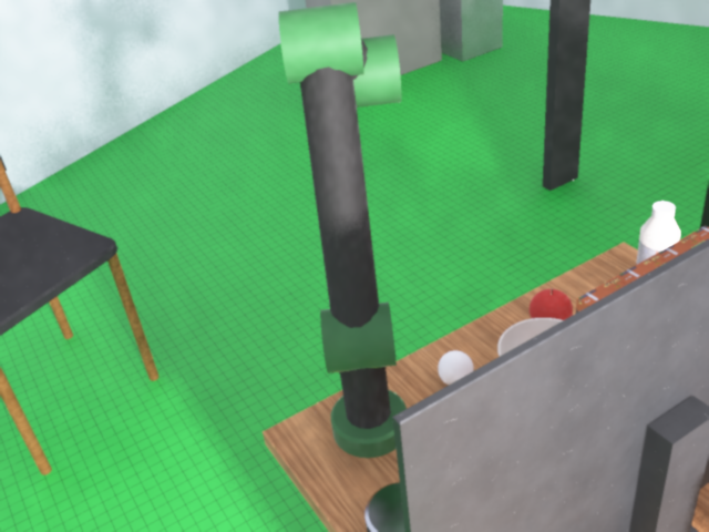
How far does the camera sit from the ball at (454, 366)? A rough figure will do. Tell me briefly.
About 1065 mm.
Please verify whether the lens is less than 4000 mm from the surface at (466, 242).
yes
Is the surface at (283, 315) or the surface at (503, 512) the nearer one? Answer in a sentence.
The surface at (503, 512) is the nearer one.
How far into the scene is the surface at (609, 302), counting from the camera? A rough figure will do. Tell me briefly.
Estimated at 534 mm.
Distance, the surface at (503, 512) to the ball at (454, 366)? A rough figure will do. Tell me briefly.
Approximately 483 mm.
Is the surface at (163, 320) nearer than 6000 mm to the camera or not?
yes
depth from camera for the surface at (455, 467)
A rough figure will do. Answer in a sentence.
I'd estimate 521 mm.
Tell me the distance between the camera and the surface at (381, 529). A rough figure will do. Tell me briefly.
Maybe 881 mm.
